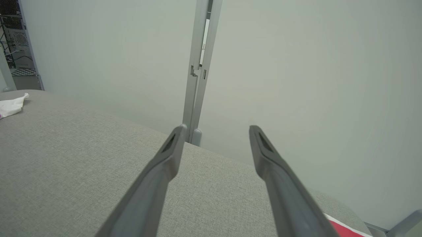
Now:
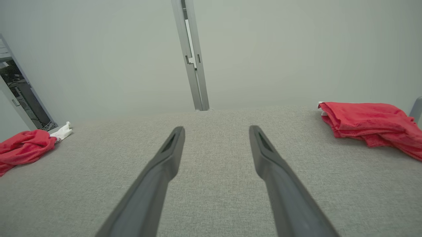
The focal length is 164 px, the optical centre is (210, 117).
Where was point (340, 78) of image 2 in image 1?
[348, 157]
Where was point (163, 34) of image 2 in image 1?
[175, 31]
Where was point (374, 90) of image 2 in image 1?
[378, 183]
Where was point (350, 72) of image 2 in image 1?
[362, 156]
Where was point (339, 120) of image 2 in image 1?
out of view
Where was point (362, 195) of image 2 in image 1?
out of view
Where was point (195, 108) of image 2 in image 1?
[183, 121]
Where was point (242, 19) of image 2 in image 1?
[268, 52]
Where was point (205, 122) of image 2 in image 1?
hidden
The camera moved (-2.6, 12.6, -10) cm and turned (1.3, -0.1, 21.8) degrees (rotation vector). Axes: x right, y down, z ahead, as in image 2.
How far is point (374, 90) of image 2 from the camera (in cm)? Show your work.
Same point in image 1: (378, 183)
Lens distortion: too large to triangulate
Depth by eye: about 67.2 cm
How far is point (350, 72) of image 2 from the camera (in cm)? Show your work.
Same point in image 1: (362, 156)
Lens distortion: too large to triangulate
Depth by eye: about 65.4 cm
